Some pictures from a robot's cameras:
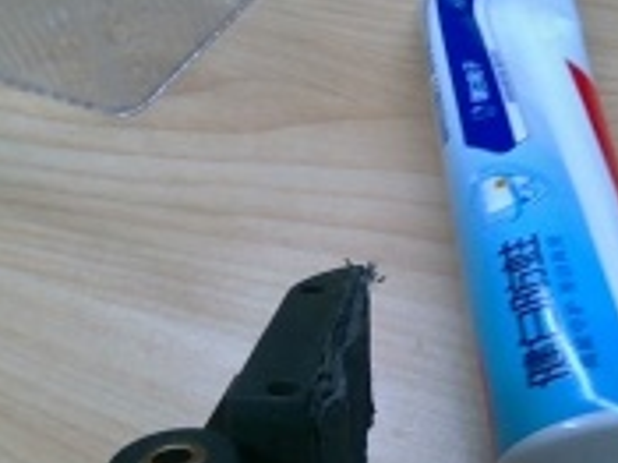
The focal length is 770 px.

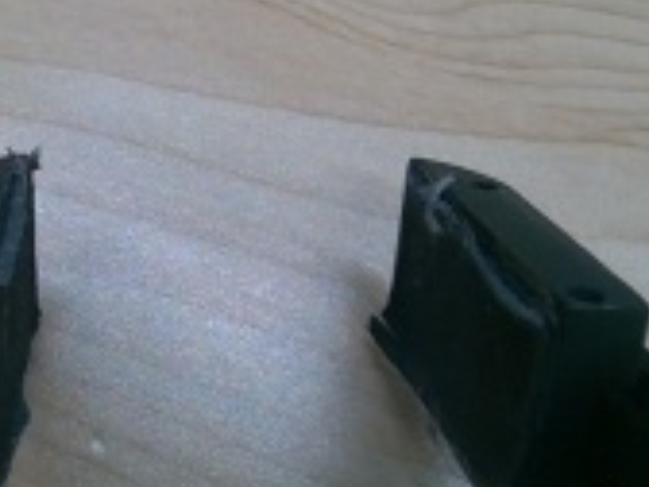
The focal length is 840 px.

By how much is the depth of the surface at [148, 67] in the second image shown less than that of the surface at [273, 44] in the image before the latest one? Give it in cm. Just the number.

12.9

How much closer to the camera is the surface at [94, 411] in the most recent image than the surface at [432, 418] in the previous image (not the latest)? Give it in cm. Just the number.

5.8

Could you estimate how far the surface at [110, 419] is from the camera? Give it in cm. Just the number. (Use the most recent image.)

10.1

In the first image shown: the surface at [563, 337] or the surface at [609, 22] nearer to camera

surface at [563, 337]

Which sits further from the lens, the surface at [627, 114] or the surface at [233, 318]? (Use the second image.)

surface at [627, 114]

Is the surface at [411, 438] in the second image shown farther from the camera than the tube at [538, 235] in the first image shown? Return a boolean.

false

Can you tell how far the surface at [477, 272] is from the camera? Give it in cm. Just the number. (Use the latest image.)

8.2

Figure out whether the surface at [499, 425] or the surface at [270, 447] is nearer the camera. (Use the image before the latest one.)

surface at [270, 447]

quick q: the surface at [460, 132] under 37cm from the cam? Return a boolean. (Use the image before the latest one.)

true

